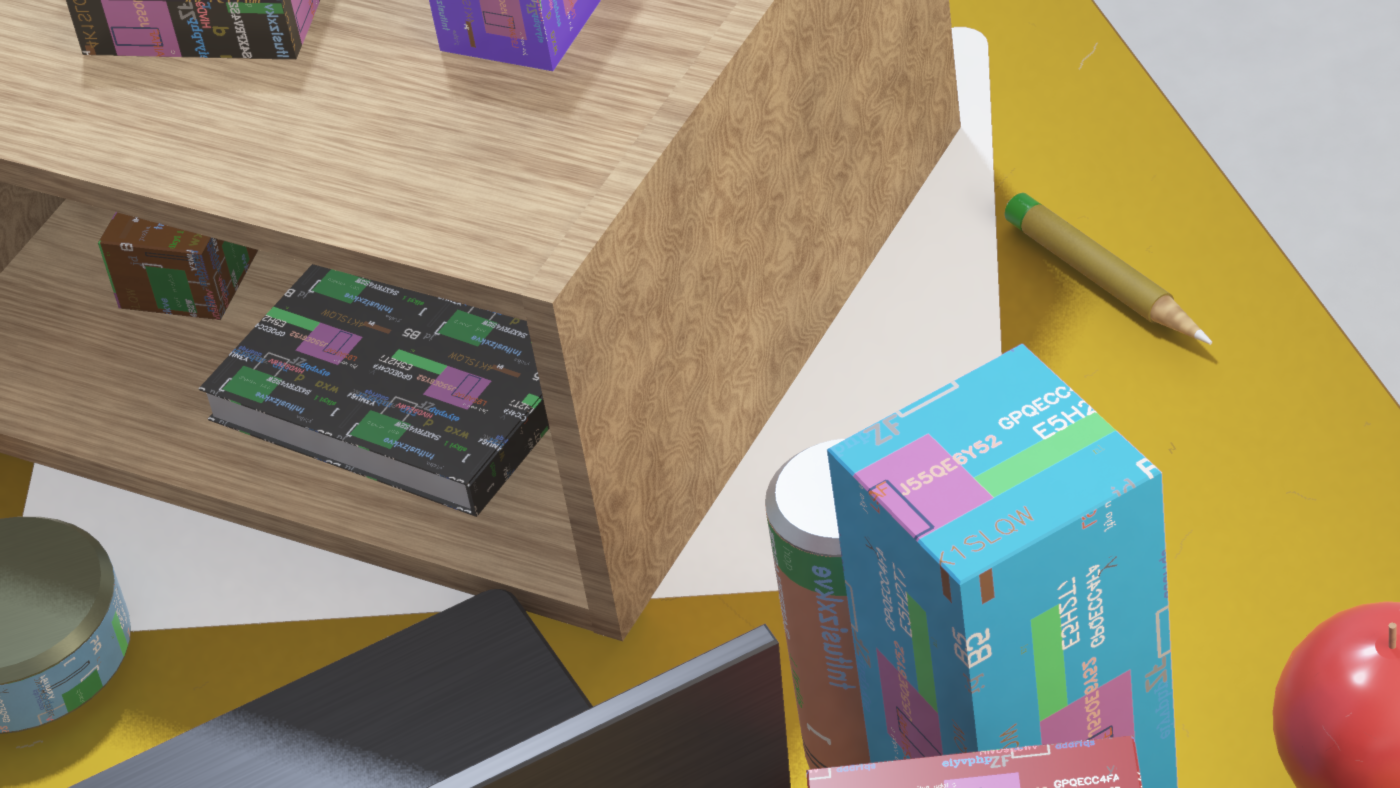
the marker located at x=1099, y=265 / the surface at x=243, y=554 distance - 0.4 m
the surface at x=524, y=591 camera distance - 1.4 m
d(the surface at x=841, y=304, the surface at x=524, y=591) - 0.2 m
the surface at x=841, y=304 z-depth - 1.5 m
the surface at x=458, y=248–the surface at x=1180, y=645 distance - 0.3 m
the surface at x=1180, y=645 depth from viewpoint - 1.3 m
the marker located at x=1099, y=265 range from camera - 1.4 m
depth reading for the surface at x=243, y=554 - 1.4 m
